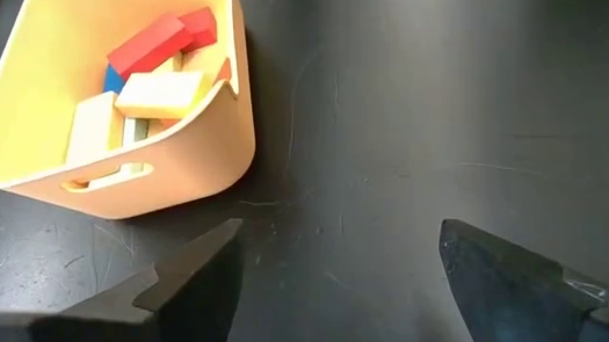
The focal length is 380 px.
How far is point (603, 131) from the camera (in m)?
0.196
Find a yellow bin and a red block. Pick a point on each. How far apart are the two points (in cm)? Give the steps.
Yellow bin: pixel (89, 6), depth ~ 29.8 cm
Red block: pixel (164, 37), depth ~ 28.2 cm
Difference in the image plane ~ 7.3 cm
Depth difference = 29.8 - 28.2 = 1.6 cm
Distance = sqrt(difference in the image plane**2 + depth difference**2) = sqrt(7.3**2 + 1.6**2) = 7.5 cm
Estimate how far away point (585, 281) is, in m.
0.068
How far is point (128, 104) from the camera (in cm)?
25.0
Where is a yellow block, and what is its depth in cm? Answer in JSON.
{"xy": [159, 95], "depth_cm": 24.6}
